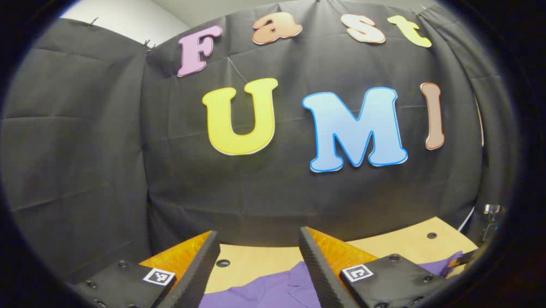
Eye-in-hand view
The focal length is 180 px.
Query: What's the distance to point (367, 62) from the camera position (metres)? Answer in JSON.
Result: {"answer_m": 0.574}
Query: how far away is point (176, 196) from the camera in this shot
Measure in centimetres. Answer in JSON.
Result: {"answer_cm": 79.0}
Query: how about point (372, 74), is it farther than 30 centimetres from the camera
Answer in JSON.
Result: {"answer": true}
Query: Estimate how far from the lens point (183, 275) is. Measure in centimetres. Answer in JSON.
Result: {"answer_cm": 6.7}
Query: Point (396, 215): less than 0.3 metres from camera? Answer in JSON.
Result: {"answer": false}
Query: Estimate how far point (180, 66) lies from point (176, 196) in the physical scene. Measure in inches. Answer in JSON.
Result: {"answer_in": 34.5}
